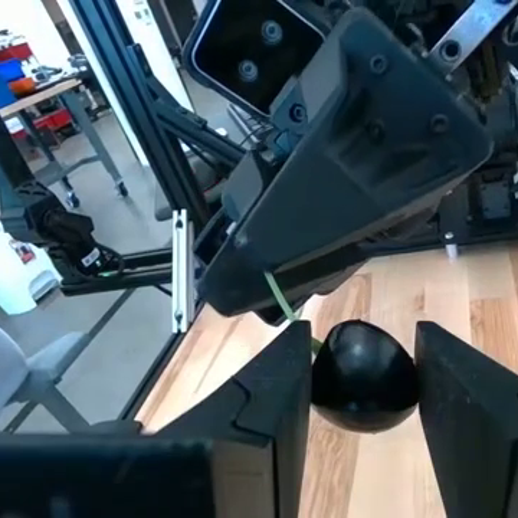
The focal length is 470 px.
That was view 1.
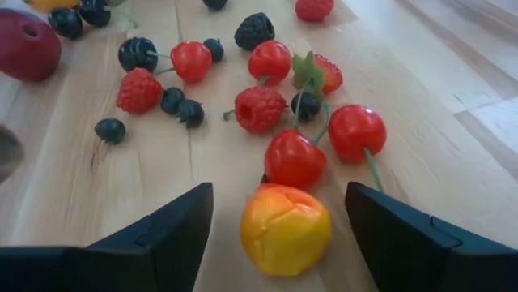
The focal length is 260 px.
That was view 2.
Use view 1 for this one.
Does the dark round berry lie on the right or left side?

Right

